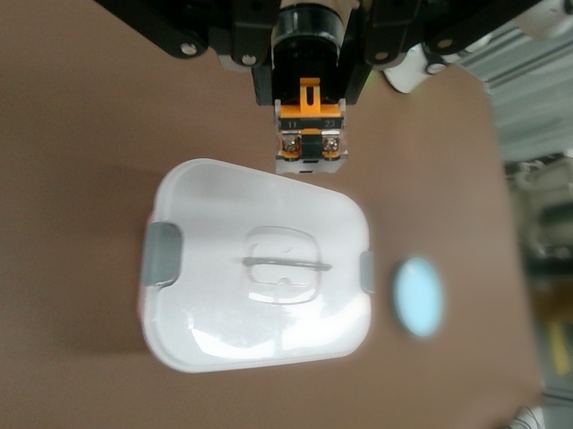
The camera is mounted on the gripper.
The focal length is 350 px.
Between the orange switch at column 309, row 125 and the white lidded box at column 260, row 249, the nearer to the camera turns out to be the orange switch.
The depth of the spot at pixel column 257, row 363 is 15.8 in.
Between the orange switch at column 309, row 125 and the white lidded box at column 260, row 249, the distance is 12.2 in.
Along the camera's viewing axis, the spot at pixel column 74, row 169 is 18.1 in out.
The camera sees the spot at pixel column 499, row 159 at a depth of 52.4 in.
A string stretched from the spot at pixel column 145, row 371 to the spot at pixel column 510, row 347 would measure 44.5 in.
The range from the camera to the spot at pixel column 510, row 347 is 43.3 in.
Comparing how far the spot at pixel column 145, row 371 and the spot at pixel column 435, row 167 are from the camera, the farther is the spot at pixel column 435, row 167.
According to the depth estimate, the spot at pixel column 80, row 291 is 17.3 in from the camera.
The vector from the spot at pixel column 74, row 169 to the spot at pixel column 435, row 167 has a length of 36.4 in.
